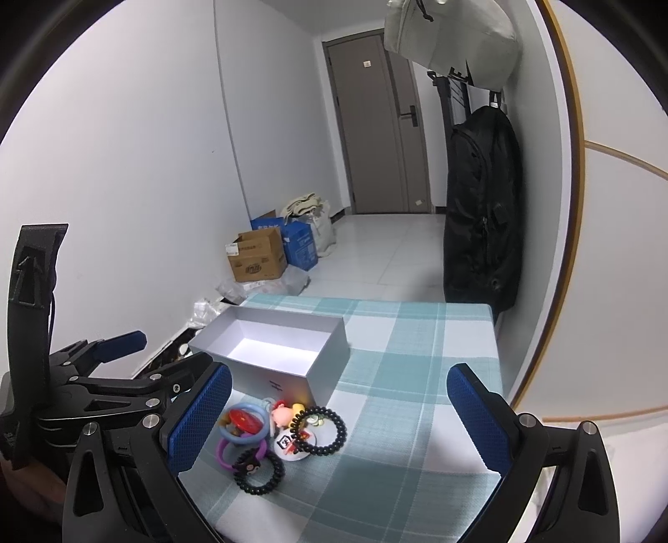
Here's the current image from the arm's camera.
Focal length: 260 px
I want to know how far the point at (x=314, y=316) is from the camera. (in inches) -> Somewhere near 12.1 in.
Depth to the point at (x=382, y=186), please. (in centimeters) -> 243.3 cm.
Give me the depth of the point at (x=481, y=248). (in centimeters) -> Maybe 42.4 cm.
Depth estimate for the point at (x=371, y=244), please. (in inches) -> Looks like 72.4 in.
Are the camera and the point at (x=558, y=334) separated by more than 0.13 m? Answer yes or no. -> Yes.
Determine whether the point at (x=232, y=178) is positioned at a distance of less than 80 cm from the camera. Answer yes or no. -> No.
